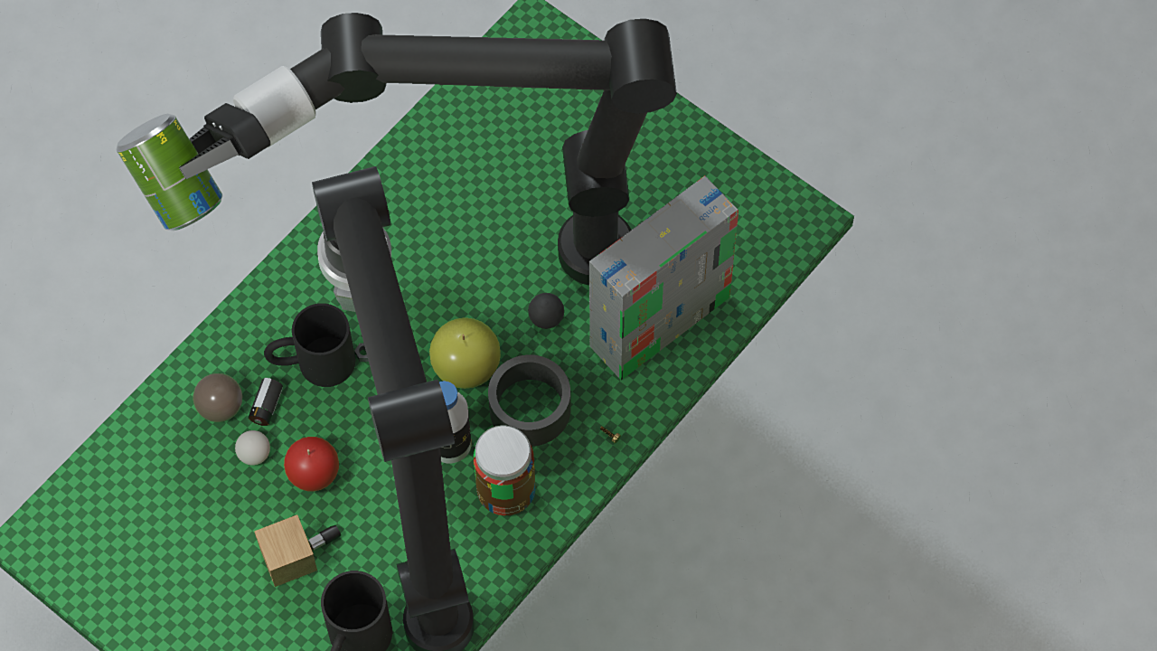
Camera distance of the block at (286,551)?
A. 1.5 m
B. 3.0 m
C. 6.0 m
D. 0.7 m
B
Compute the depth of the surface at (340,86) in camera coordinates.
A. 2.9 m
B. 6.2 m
A
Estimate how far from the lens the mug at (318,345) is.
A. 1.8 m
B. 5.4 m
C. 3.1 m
C
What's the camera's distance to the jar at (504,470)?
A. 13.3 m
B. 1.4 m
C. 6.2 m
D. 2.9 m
D
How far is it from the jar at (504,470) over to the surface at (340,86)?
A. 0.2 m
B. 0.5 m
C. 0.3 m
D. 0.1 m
B
